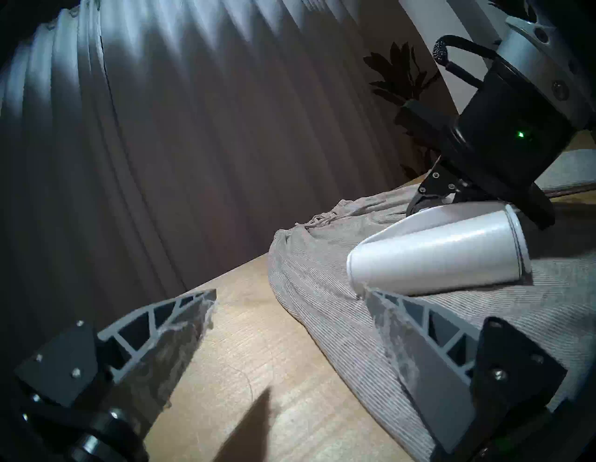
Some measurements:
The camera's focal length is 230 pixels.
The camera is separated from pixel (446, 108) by 124.9 cm.
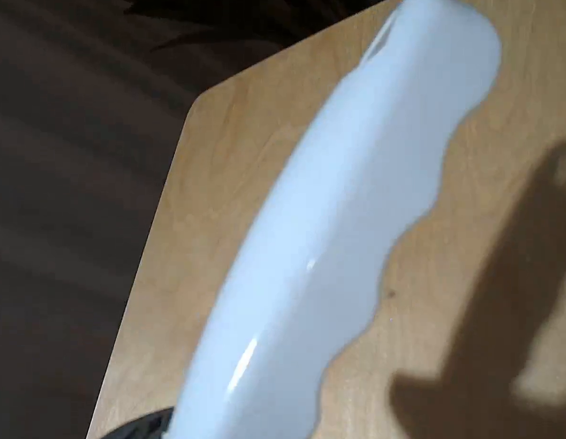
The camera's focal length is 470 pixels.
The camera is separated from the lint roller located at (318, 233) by 7.7 cm.
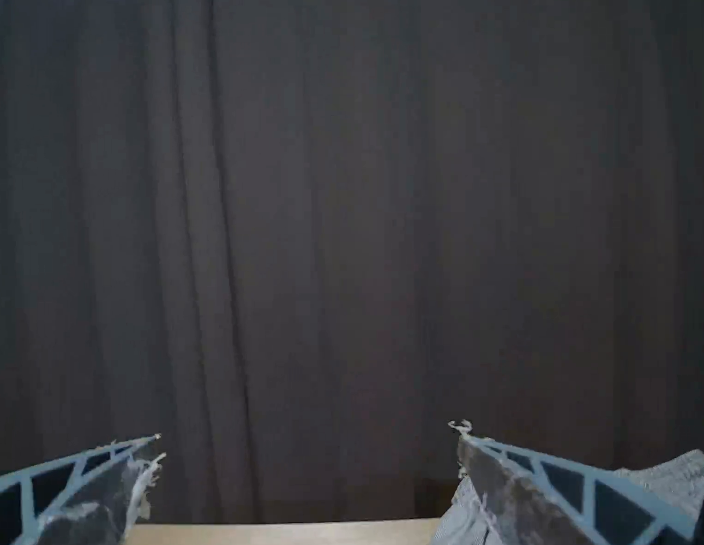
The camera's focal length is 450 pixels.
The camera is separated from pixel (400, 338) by 102.0 cm.
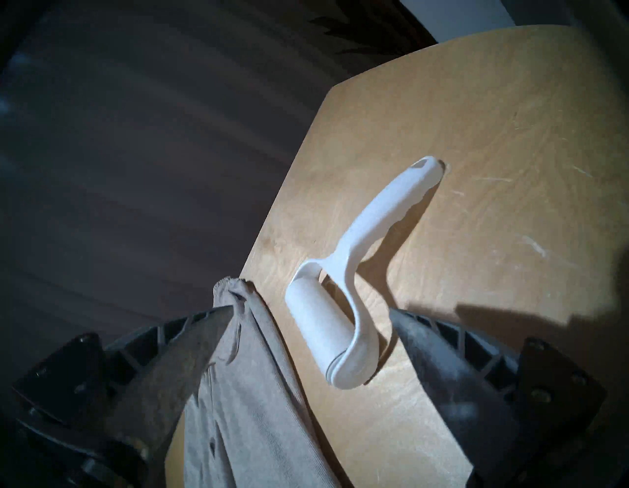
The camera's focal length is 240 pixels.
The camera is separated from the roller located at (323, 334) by 18.4 cm.
